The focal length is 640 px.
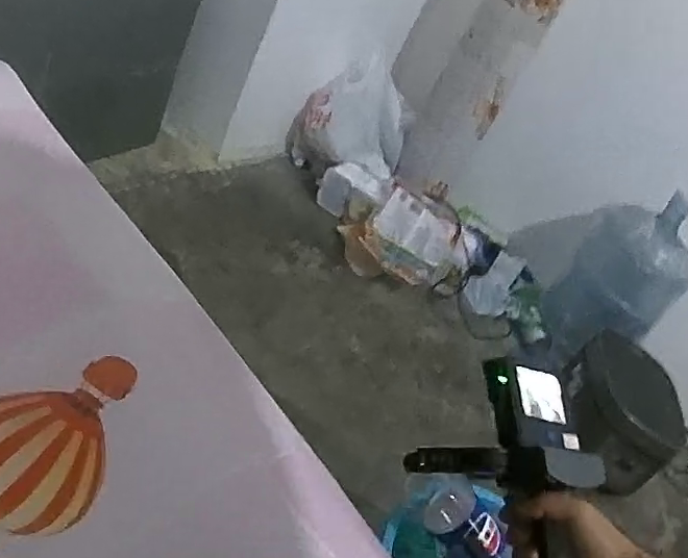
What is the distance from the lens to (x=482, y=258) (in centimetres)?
137.3

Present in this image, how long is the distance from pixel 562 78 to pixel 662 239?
42.9 cm

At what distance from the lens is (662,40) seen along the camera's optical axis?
4.032 ft

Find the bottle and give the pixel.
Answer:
(463,518)

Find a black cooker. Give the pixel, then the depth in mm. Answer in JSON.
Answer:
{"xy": [635, 425], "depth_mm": 980}

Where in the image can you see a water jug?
(619, 279)

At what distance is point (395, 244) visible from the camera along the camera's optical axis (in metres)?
1.269

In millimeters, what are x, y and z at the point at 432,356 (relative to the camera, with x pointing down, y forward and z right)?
(136, 1151, 161)

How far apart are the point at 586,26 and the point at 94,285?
137.2 centimetres

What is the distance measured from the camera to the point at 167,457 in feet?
0.725

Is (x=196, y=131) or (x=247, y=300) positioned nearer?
(x=247, y=300)

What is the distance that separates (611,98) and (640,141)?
112 millimetres

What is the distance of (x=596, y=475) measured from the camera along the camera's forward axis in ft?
1.389

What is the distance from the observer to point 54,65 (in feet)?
2.982

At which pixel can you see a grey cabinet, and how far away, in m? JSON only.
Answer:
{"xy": [46, 19], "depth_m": 0.834}

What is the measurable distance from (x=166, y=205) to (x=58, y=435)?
3.243ft

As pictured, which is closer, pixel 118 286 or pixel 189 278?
pixel 118 286

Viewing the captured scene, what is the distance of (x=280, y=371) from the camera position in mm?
949

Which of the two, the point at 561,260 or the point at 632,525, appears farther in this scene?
the point at 561,260

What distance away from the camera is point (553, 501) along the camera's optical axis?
1.338 feet

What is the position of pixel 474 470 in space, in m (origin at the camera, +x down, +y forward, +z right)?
(0.133, 0.439, 0.097)

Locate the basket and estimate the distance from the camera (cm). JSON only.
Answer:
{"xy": [406, 534], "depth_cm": 56.9}
